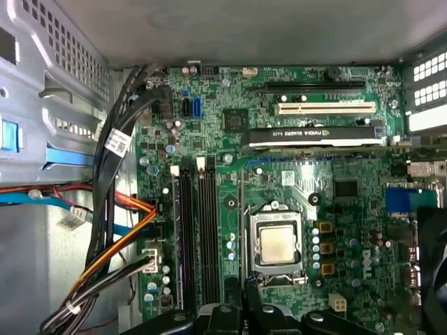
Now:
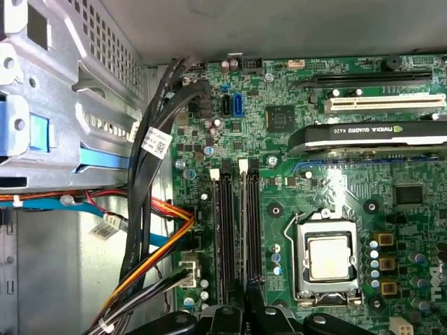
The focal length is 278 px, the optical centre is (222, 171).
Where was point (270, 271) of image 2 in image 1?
[226, 257]
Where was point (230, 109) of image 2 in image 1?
[190, 111]
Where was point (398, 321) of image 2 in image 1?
[335, 297]
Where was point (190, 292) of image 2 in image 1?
[153, 278]
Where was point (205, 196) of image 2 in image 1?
[167, 190]
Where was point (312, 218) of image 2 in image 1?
[263, 209]
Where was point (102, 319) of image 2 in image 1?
[69, 301]
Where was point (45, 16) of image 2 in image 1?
[13, 35]
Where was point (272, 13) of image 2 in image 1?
[223, 29]
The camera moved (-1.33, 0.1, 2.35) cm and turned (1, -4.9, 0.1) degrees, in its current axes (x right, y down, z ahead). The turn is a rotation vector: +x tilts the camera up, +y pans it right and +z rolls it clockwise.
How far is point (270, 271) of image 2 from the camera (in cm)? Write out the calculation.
Same point in image 1: (226, 257)
Lens distortion: small
Corrected for the turn = (226, 257) rotated by (-1, 4.9, -0.1) degrees = (250, 263)
Shift in x = 250 - 270 = -20 px
Pixels from centre = 250 - 222 = 28 px
Depth = (focal length * move right - pixels from centre * move ahead) / shift = (278 * (-1.33) - 28 * 2.35) / (-20) = (-369.74 - 65.8) / (-20) = -435.54 / (-20) = 21.8 cm
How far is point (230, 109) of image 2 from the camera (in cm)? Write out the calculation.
Same point in image 1: (190, 111)
Lens distortion: small
Corrected for the turn = (190, 111) rotated by (-1, 4.9, -0.1) degrees = (214, 116)
Shift in x = 214 - 230 = -16 px
Pixels from centre = 214 - 222 = -8 px
Depth = (focal length * move right - pixels from centre * move ahead) / shift = (278 * (-1.33) - (-8) * 2.35) / (-16) = (-369.74 - (-18.8)) / (-16) = -350.94 / (-16) = 21.9 cm
